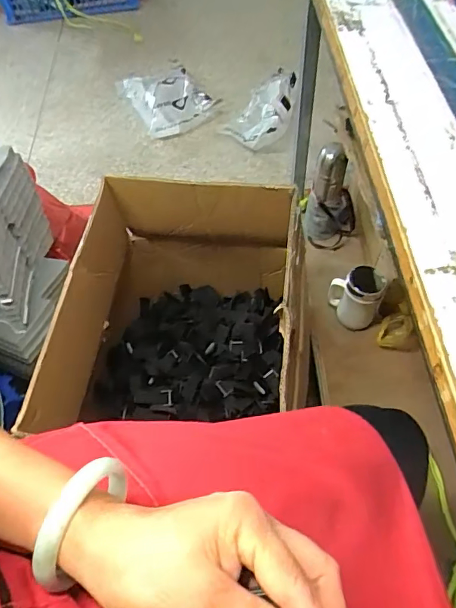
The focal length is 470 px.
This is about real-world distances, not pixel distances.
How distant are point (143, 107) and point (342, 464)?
1517 millimetres

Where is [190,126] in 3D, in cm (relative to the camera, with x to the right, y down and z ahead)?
(-13.0, -60.8, 161.7)

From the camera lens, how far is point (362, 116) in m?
0.502

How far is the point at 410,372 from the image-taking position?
0.963 m

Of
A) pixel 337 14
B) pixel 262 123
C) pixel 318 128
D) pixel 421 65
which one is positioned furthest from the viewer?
pixel 318 128

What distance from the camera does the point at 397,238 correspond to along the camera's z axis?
41.3cm

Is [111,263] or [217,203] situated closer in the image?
[217,203]

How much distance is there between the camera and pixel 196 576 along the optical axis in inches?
8.35

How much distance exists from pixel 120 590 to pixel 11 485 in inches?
3.29

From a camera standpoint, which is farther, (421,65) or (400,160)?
(421,65)

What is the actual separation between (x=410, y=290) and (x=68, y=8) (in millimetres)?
2219

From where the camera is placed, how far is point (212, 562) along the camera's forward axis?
21.9 cm

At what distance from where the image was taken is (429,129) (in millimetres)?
478

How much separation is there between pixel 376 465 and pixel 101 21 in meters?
2.184

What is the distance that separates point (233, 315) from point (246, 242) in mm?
168

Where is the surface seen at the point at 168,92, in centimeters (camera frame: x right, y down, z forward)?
(-20.2, -71.9, 159.9)

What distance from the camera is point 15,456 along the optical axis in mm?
265

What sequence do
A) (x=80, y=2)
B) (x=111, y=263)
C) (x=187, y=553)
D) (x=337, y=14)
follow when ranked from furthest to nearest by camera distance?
1. (x=80, y=2)
2. (x=111, y=263)
3. (x=337, y=14)
4. (x=187, y=553)

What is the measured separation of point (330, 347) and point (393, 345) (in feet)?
0.441

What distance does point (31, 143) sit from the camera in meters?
1.692

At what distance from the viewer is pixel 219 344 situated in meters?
0.903

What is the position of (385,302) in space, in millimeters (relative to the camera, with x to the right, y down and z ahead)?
(327, -3, 975)
